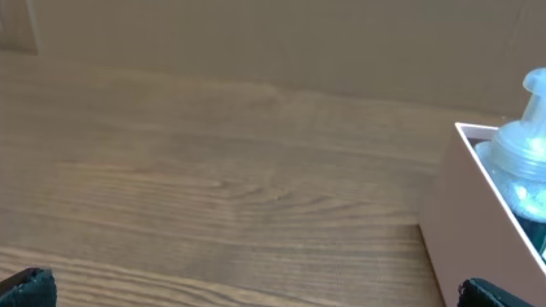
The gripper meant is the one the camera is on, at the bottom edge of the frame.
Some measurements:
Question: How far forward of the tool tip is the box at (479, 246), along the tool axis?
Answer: The along-axis distance from the fingertips to the box at (479, 246) works out to 13.5 cm.

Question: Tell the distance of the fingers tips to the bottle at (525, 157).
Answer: From the end effector fingertips to the bottle at (525, 157) it is 22.4 cm.

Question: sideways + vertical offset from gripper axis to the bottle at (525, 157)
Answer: The sideways and vertical offset from the gripper's axis to the bottle at (525, 157) is 16.1 cm to the right and 4.3 cm down.

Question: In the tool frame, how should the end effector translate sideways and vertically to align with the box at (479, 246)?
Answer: To center the box at (479, 246) on the tool axis, the gripper moves 14.0 cm to the right and 9.8 cm down.

